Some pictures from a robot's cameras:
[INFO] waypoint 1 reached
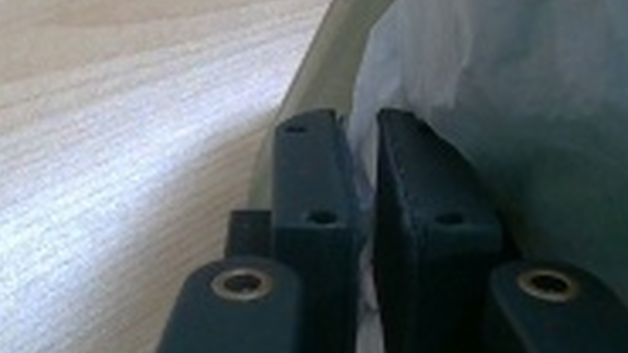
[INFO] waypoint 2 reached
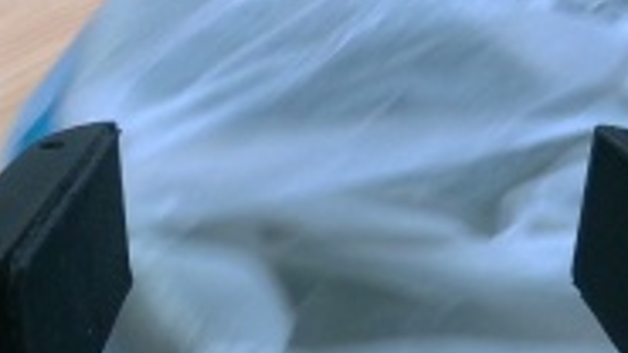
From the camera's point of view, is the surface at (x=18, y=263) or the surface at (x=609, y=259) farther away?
The surface at (x=609, y=259) is further.
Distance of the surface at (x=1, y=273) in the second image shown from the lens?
Estimated at 0.072 meters.
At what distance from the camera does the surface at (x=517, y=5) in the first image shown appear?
It's 0.092 meters away.
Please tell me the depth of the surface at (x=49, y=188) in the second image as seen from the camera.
0.087 meters, roughly.
